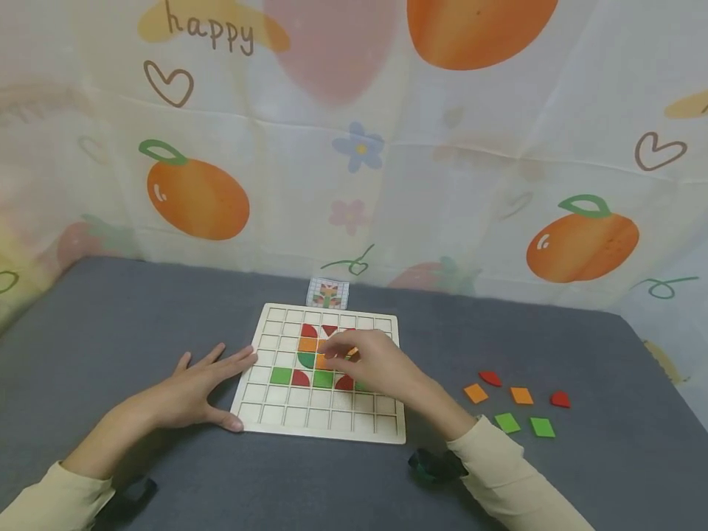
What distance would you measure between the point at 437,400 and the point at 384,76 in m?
0.40

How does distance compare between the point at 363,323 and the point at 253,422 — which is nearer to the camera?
the point at 253,422

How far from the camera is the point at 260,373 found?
0.49 metres

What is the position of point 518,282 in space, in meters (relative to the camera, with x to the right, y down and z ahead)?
(0.293, 0.035, 0.642)

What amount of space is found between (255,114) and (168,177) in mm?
179

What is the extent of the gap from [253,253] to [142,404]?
326 millimetres

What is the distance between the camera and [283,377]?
1.610 ft

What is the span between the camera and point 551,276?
624mm

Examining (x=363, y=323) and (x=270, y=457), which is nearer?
(x=270, y=457)

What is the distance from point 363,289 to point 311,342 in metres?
0.16

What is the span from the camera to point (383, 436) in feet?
1.47

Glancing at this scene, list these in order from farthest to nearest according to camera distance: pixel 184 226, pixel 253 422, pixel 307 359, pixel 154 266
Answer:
pixel 154 266
pixel 184 226
pixel 307 359
pixel 253 422

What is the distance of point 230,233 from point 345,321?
251 mm

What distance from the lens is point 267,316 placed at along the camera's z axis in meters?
0.57

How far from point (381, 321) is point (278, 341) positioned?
0.560ft

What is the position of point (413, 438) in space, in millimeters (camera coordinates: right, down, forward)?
(75, 244, 453)

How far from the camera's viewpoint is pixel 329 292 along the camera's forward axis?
25.00 inches

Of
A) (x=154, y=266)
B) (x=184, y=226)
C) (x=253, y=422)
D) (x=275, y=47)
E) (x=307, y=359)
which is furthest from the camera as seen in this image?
(x=154, y=266)

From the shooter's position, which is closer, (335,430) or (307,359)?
(335,430)

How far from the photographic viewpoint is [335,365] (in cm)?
44.7

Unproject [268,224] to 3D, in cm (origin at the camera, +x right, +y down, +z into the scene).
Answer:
(-13.8, -7.4, 57.3)

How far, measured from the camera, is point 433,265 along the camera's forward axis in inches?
24.83

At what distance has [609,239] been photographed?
56.2cm
